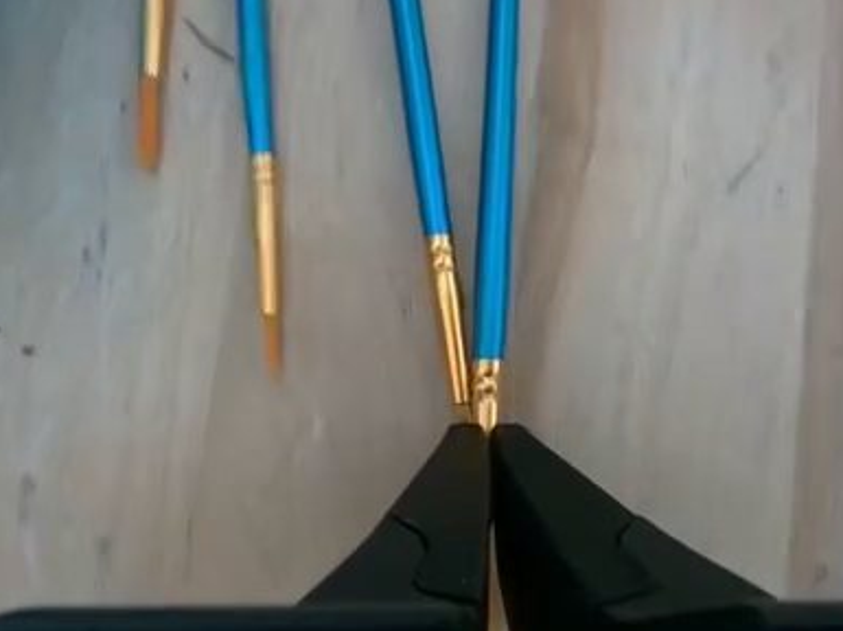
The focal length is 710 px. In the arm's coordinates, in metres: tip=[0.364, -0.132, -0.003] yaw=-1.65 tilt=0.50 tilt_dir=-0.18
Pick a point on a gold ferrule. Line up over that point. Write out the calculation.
Gold ferrule: pixel (441, 242)
Where the gripper would land: (478, 448)
Error right in the picture ≈ -0.006 m
Error up in the picture ≈ 0.033 m
Picture right, in the arm's axes = (cos(yaw), sin(yaw)) = (cos(-1.65), sin(-1.65)) = (-0.079, -0.997)
Picture up, in the arm's axes = (-sin(yaw), cos(yaw)) = (0.997, -0.079)
Move = error right × picture right + error up × picture up = -0.006 × (-0.079, -0.997) + 0.033 × (0.997, -0.079) = (0.033, 0.003) m
Goal = tip + move = (0.364, -0.132) + (0.033, 0.003) = (0.397, -0.129) m
Length of the move = √(0.033² + 0.003²) = 0.033 m
Lined up to begin with (within 0.02 m)? 0.033 ≥ 0.02, so no
